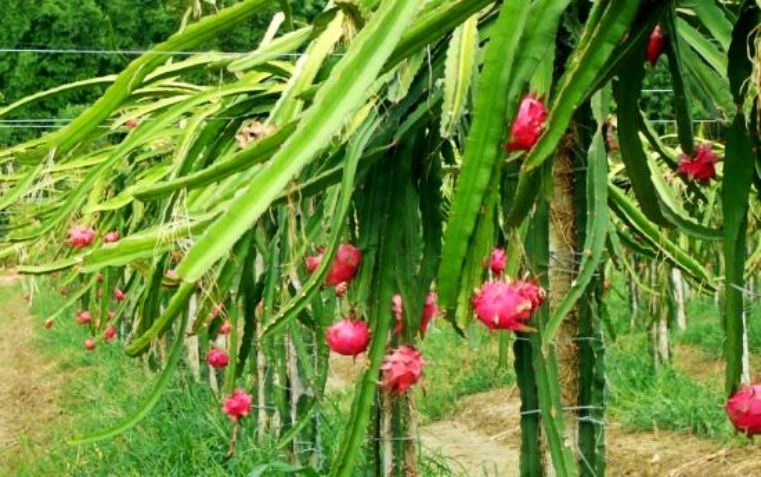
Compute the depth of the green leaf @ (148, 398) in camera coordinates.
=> Maybe 3.62 m.
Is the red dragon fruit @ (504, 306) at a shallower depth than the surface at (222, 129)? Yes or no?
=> yes
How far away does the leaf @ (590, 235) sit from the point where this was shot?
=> Its depth is about 2.92 m.
